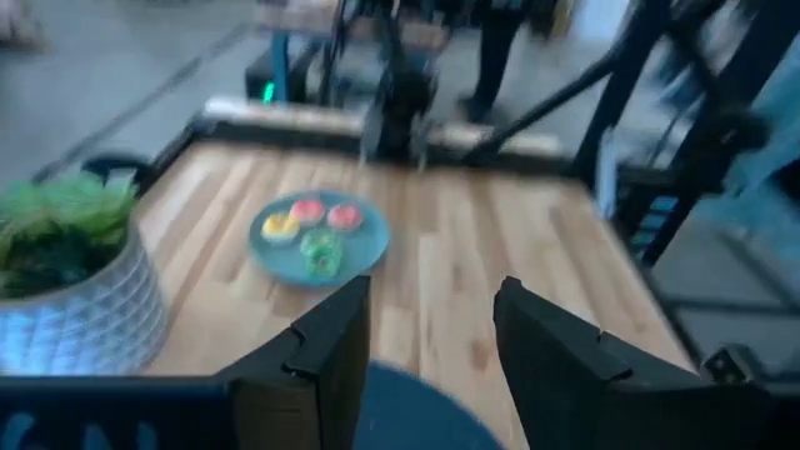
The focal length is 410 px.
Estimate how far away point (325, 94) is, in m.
2.07
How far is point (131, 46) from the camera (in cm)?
365.1
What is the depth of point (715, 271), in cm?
220.8
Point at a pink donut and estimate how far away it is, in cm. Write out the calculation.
Location: (345, 216)
Edge pixels: (328, 217), (361, 217)
Size in pixels = 361 - 328 = 33 px
True size ~ 4.9 cm
Depth = focal length * true size / size in pixels = 410 * 4.9 / 33 = 60.9 cm
